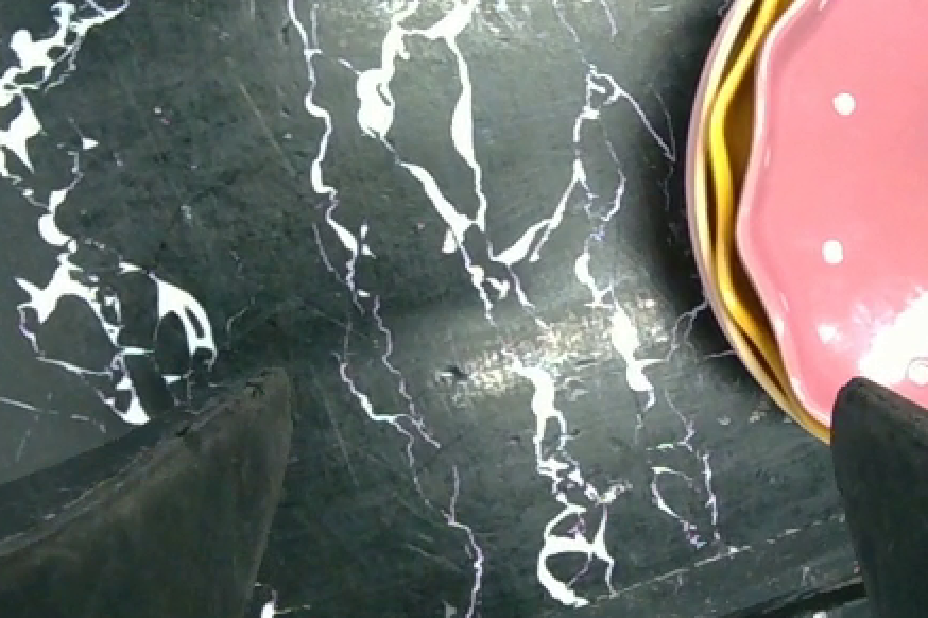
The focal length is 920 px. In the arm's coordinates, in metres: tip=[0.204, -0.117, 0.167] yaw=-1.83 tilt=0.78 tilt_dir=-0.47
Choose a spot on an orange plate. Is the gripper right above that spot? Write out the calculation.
Orange plate: pixel (720, 170)
Where the gripper would land: (465, 285)
Offset right in the image ≈ 0.066 m
Offset up in the image ≈ 0.037 m
Image right, in the arm's axes = (cos(yaw), sin(yaw)) = (cos(-1.83), sin(-1.83)) = (-0.256, -0.967)
Image up, in the arm's axes = (-sin(yaw), cos(yaw)) = (0.967, -0.256)
Move = offset right · image right + offset up · image up = 0.066 · (-0.256, -0.967) + 0.037 · (0.967, -0.256) = (0.019, -0.073) m
New position = tip + move = (0.204, -0.117) + (0.019, -0.073) = (0.223, -0.190) m
Length of the move = √(0.019² + (-0.073)²) = 0.075 m
Lined up (within 0.02 m)? 0.075 ≥ 0.02, so no
